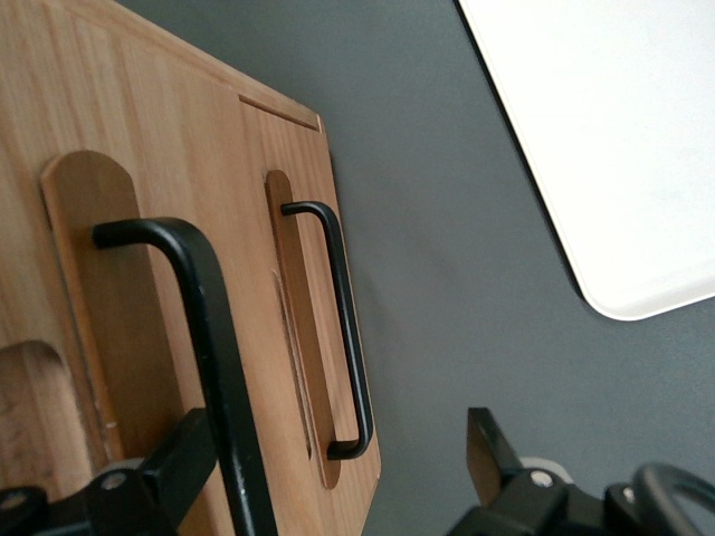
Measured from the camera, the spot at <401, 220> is 38.1 centimeters away.
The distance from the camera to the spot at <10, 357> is 10.3 centimeters.
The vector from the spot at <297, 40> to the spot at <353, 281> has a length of 22.0 centimeters.
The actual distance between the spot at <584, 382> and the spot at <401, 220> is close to 20.9 centimeters.
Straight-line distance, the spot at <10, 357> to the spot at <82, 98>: 7.8 centimeters.
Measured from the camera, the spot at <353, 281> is 40.3 centimeters away.
